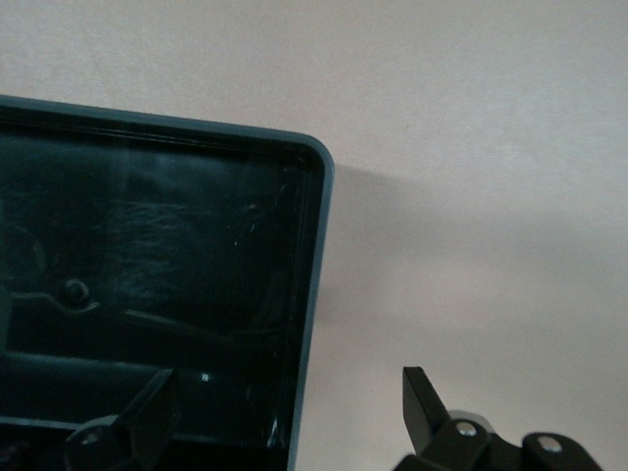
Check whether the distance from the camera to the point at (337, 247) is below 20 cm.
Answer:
no
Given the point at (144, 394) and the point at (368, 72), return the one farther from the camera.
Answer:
I think the point at (368, 72).
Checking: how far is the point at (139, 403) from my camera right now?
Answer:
Looks like 12.1 cm.
